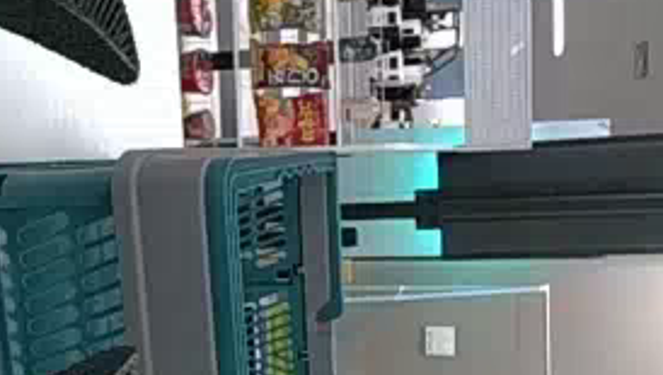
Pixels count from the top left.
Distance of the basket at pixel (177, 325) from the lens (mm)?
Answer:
around 261 mm
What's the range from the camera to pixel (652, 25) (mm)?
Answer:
around 3676 mm
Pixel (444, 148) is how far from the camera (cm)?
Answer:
around 157.8 cm
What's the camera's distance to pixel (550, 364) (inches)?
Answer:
around 83.6 in
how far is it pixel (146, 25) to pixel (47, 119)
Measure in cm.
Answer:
around 24.5 cm
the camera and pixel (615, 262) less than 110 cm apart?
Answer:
no
